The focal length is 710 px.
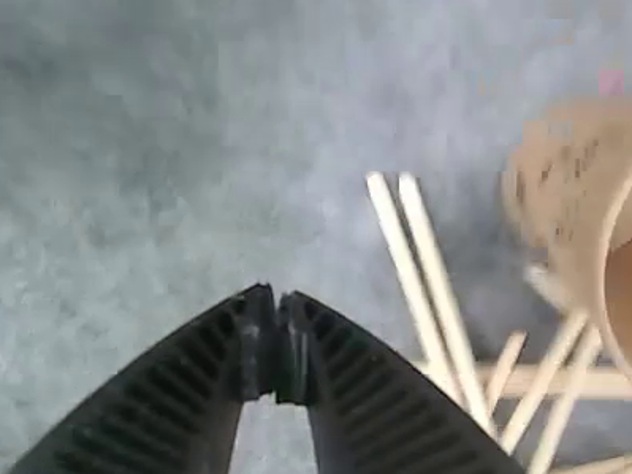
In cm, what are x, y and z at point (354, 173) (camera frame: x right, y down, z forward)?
(1.2, -2.1, 23.1)

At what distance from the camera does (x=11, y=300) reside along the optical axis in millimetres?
243

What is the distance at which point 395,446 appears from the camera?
97mm

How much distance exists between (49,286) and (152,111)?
70 mm

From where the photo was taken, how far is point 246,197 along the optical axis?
0.233 m

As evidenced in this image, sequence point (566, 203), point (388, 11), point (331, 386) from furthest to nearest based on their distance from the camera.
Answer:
point (388, 11) > point (566, 203) > point (331, 386)

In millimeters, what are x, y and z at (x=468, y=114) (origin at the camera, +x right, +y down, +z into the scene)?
(49, -39, 225)

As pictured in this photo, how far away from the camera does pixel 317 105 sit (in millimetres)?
222

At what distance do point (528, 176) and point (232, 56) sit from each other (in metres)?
0.096

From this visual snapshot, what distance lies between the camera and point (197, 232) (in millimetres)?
237

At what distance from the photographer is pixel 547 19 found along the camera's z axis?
0.699 feet

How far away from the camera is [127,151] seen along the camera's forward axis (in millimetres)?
226

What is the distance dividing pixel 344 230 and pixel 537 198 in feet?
0.218

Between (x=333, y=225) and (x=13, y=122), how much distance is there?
0.345ft

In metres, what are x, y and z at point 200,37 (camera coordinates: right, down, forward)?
(-0.035, -0.060, 0.213)

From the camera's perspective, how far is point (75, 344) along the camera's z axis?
25.0 centimetres

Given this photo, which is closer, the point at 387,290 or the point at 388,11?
the point at 388,11

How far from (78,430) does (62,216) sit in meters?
0.150

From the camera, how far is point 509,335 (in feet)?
0.845

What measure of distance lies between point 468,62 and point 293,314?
0.122m

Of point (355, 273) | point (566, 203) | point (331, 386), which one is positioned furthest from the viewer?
point (355, 273)

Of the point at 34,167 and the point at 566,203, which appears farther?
the point at 34,167
